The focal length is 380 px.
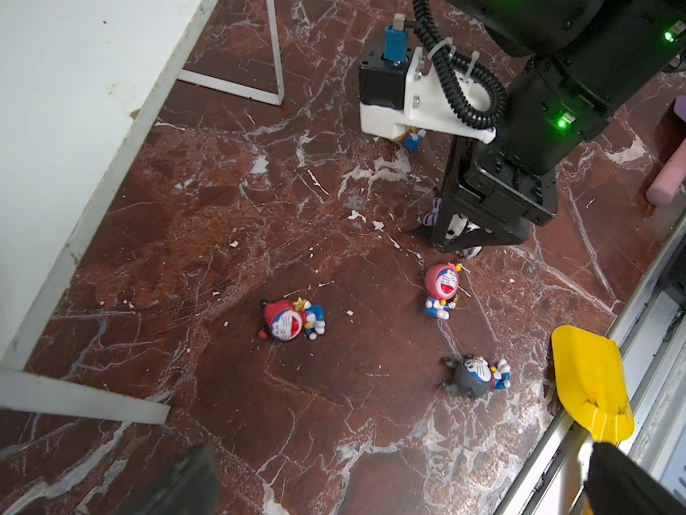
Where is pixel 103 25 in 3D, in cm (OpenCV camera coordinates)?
(-11.7, -10.9, 21.1)

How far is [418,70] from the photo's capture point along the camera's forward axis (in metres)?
0.227

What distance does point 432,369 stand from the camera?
314 mm

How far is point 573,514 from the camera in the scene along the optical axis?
0.277m

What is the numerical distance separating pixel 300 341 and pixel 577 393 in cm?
22.8

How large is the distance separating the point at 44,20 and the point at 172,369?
0.213 meters

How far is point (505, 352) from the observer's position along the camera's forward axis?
321 mm

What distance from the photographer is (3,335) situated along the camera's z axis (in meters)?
0.156

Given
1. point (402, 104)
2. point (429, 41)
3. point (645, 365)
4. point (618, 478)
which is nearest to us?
point (618, 478)

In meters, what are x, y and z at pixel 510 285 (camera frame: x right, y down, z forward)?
(0.160, 0.025, 0.343)

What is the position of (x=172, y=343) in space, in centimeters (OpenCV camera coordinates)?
(-12.6, 6.0, 31.7)

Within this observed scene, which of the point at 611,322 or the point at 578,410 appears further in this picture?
the point at 611,322

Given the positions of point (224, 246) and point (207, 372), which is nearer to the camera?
point (207, 372)

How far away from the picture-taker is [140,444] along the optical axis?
0.293 meters

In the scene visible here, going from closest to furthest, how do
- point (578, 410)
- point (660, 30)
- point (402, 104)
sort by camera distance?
1. point (660, 30)
2. point (402, 104)
3. point (578, 410)

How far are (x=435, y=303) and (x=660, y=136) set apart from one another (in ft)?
1.255

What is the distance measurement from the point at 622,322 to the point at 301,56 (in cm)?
42.4

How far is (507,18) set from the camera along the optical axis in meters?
0.162

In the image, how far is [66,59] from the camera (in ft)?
0.661

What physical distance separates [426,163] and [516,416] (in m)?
0.239

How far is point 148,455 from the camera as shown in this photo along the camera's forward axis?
0.290m

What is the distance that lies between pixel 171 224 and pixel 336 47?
0.845 ft

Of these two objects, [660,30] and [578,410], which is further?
[578,410]
